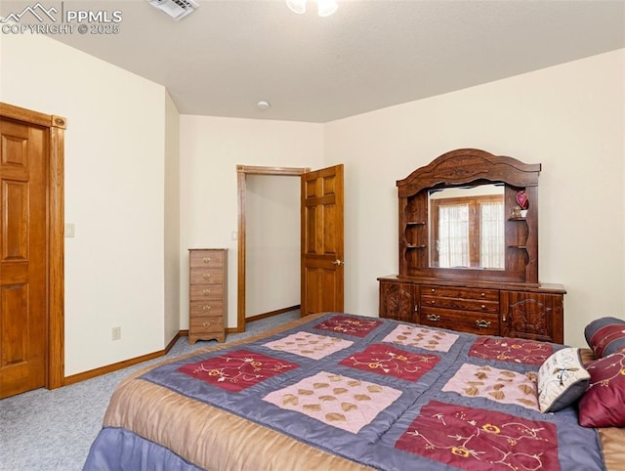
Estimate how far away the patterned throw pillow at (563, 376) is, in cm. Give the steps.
Endpoints: (562, 348), (562, 409)
Physical size ≈ 19.2 cm
Size in the image = 409 - 348 = 61 px
Focal length ≈ 350 px
Distance from the camera = focal length * physical size / size in the image = 350 * 19.2 / 61 = 110.2 cm
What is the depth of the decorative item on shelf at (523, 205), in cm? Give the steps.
Endpoints: (520, 190), (524, 217)
Physical size ≈ 24.2 cm
Size in the image = sqrt((524 - 520)^2 + (217 - 190)^2) = 27 px
Distance from the camera = focal length * physical size / size in the image = 350 * 24.2 / 27 = 313.7 cm
